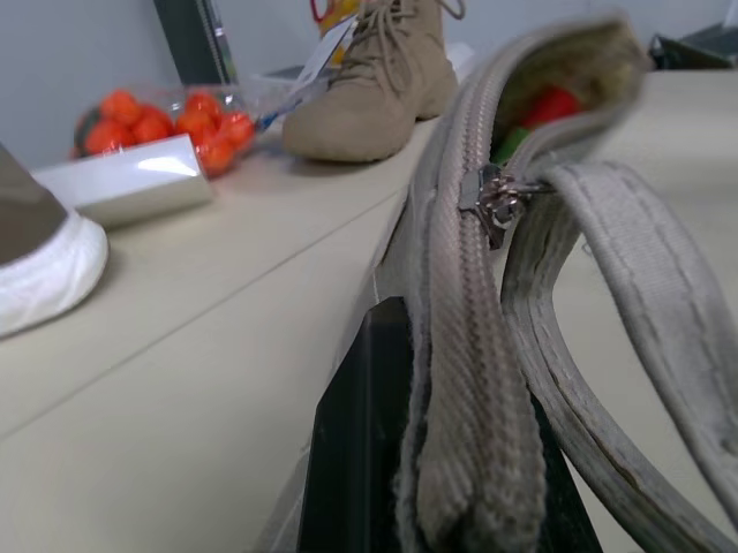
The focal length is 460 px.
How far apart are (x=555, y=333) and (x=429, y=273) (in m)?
0.048

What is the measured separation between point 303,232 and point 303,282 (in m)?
0.070

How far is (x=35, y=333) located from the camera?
0.871 feet

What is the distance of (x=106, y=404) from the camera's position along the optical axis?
202mm

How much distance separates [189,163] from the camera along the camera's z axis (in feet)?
1.117

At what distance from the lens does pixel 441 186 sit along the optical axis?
0.075m

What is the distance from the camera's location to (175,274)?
300mm

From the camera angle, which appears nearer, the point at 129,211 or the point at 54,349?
the point at 54,349

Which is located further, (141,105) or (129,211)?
(141,105)

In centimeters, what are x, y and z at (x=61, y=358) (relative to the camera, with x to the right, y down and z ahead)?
(-16.3, 4.3, 24.0)

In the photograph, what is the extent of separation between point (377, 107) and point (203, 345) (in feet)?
0.897

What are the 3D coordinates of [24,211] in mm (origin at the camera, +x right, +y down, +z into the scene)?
(-203, -40, 265)

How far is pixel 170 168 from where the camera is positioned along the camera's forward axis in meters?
0.336

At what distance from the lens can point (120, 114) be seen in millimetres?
414

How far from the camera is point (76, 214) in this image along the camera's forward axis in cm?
30.1

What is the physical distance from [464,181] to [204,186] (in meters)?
0.331

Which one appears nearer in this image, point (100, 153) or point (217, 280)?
point (217, 280)
